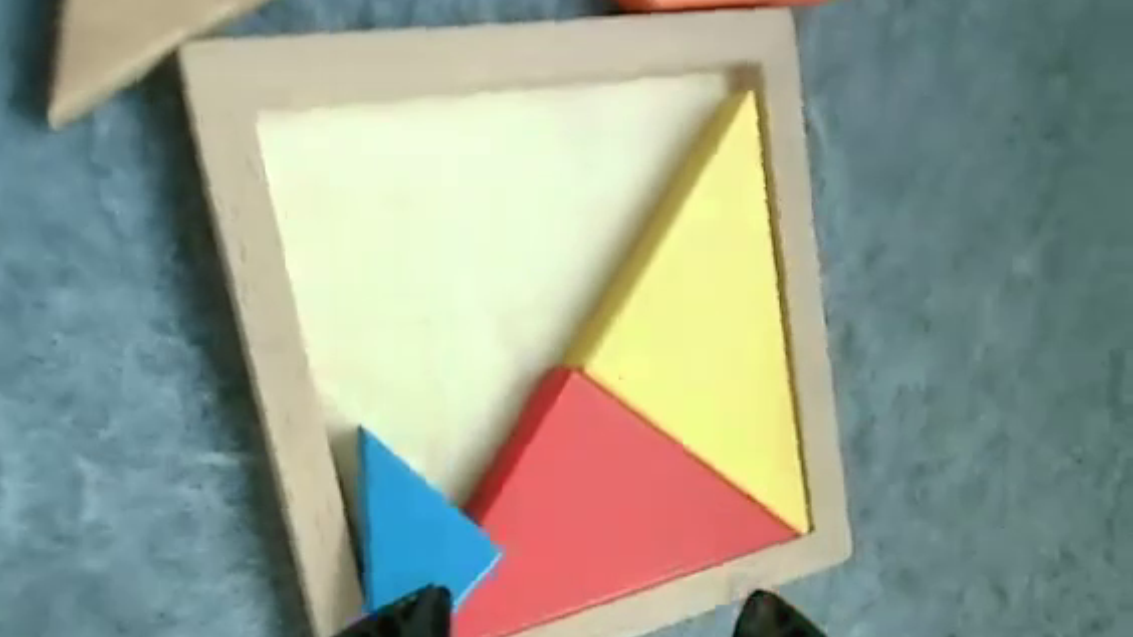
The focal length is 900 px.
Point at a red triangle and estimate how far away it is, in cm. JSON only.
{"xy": [621, 495], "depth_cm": 18.1}
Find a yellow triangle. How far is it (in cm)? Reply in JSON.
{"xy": [712, 324], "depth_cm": 18.6}
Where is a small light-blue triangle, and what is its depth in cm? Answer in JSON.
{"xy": [410, 535], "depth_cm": 15.8}
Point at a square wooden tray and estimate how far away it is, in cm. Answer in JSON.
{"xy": [491, 63], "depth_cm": 16.2}
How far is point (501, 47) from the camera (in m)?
0.16
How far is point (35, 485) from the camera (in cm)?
14.5
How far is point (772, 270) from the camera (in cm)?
19.2
